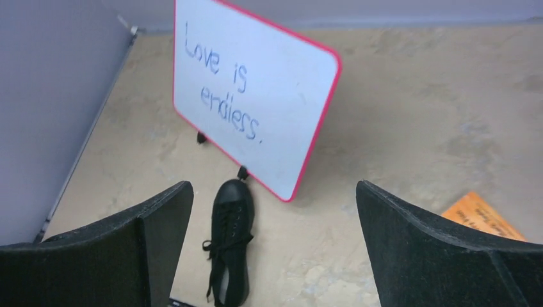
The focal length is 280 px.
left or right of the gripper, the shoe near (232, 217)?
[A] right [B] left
[B]
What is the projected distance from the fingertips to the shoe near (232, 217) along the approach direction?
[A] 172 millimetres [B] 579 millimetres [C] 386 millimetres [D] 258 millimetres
[A]
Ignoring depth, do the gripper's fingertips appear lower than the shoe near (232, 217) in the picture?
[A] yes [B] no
[B]
